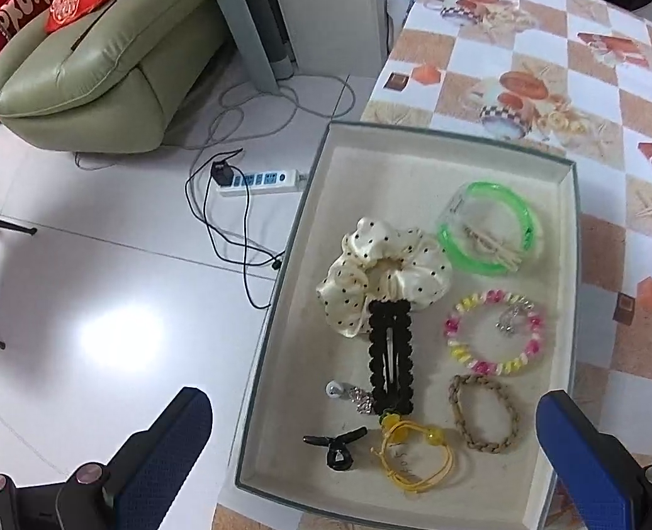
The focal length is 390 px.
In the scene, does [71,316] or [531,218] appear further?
[71,316]

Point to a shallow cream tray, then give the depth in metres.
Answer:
[481,498], 0.225 metres

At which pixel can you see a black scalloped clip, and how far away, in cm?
(390, 357), 25.5 cm

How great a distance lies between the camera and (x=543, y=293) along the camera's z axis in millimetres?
266

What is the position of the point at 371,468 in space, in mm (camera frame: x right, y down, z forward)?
(29, 144, 247)

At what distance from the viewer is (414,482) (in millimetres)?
238

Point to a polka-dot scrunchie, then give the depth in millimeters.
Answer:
[381, 272], 274 millimeters

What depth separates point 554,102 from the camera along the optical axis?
325mm

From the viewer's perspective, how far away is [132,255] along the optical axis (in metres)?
1.05

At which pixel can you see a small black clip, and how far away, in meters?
(337, 448), 0.240 meters

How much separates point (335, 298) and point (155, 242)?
37.39 inches

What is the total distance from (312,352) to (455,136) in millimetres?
205

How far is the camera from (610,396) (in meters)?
0.23

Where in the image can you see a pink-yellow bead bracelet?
(497, 332)

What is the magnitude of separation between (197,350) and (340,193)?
73.2 cm

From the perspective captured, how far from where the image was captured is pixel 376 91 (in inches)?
14.21

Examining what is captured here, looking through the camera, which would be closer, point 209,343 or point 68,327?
point 209,343

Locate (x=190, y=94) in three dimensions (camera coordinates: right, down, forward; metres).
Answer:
(-0.487, -0.594, 1.212)

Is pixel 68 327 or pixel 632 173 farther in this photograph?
pixel 68 327

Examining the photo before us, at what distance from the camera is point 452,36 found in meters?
0.38

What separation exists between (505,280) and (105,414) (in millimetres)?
1074

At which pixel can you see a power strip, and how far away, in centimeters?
(258, 180), 101.3 centimeters

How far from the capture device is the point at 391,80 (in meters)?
0.36
